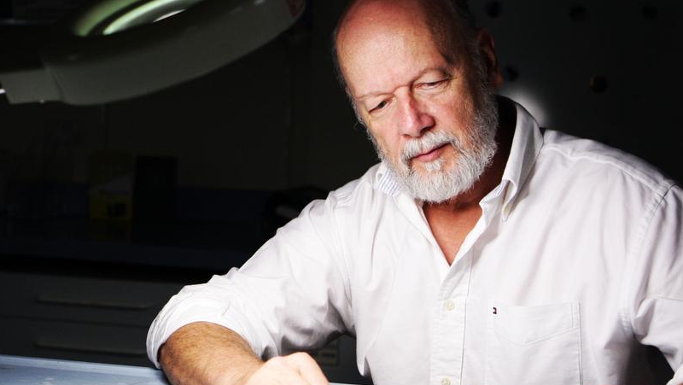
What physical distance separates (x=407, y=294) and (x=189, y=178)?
6.35ft

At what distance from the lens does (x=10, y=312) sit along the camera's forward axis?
252 cm

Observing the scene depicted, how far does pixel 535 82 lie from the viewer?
2.55 m

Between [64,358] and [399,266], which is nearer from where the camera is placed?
[399,266]

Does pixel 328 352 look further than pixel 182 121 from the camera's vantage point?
No

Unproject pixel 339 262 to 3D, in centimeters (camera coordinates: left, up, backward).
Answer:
(0, -11, -152)

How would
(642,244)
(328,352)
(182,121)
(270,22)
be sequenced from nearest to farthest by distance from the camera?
1. (270,22)
2. (642,244)
3. (328,352)
4. (182,121)

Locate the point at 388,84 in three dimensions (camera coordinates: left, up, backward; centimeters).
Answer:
(-7, 16, -140)

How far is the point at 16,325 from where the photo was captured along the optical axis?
8.25 feet

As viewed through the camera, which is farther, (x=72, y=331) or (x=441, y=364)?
(x=72, y=331)

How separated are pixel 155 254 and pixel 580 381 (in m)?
1.36

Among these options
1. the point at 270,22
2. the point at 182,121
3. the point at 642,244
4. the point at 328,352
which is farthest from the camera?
the point at 182,121

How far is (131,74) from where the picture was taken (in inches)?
31.4

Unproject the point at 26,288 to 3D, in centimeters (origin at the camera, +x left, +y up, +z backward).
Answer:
(86, -26, -251)

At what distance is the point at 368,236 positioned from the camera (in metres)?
1.51

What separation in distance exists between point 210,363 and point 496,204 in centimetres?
52

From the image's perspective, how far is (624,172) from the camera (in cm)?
141

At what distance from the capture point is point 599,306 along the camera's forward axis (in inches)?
53.2

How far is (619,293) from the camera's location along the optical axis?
52.7 inches

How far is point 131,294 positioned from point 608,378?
1.44 meters

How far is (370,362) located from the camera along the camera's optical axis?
150cm

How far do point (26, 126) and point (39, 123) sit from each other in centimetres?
6

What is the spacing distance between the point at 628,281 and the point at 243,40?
0.76 metres
